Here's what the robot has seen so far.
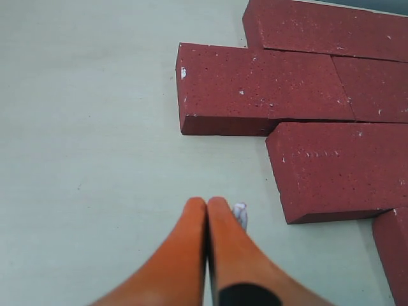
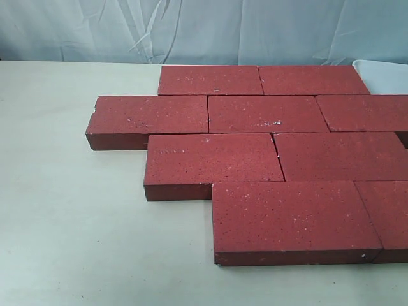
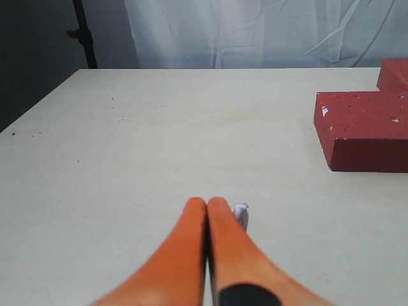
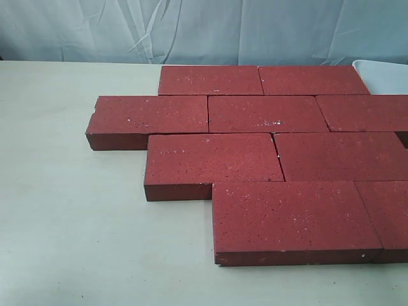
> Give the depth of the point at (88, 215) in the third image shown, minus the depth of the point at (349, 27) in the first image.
-193 millimetres
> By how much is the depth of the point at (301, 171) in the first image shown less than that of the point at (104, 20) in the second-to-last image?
341 millimetres
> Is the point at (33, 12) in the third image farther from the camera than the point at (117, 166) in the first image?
yes
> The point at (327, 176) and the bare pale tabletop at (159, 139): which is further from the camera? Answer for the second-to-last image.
the bare pale tabletop at (159, 139)
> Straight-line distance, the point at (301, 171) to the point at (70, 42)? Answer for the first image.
363 millimetres
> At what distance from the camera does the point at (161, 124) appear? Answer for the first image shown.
421 millimetres
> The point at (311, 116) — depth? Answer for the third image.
499 millimetres
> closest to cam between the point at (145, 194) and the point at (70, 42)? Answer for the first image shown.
the point at (145, 194)
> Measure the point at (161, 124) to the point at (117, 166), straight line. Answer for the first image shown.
83 millimetres
